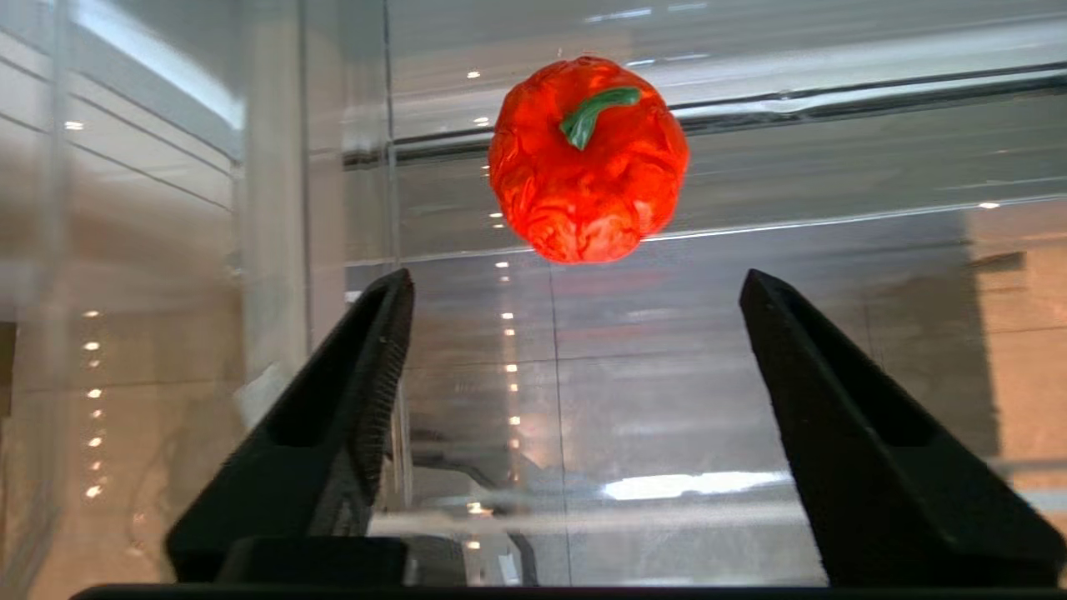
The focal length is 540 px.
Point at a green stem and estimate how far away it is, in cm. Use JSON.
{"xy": [620, 97], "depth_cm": 18.4}
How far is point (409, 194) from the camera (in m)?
0.313
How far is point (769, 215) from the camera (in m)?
0.299
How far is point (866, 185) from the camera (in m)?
0.293
